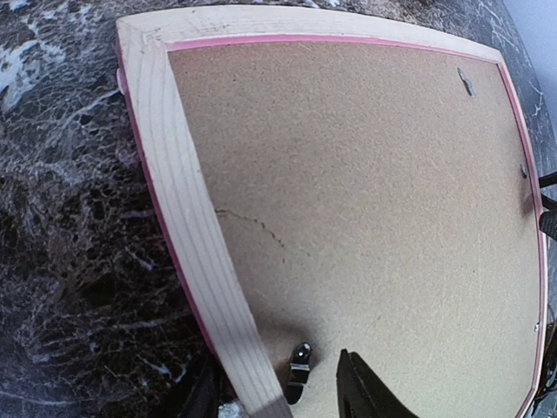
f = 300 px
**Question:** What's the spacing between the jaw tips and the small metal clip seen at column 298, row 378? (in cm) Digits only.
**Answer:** 1.7

